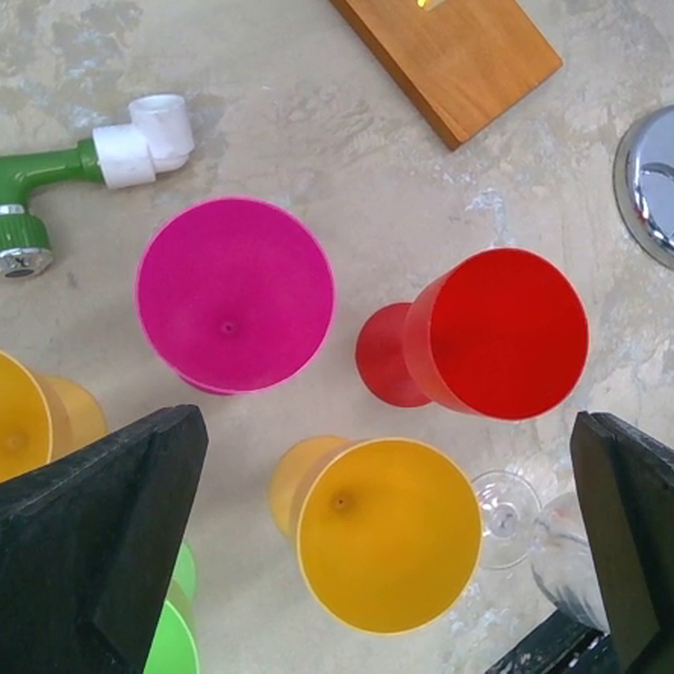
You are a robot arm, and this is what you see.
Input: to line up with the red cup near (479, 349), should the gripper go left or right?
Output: right
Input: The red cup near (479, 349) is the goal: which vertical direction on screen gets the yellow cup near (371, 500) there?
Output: up
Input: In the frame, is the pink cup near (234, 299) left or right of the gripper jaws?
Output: left
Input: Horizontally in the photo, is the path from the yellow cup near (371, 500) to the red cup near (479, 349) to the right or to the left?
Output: right
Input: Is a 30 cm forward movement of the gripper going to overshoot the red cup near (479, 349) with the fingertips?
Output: yes
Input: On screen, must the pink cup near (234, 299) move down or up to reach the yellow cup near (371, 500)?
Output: down
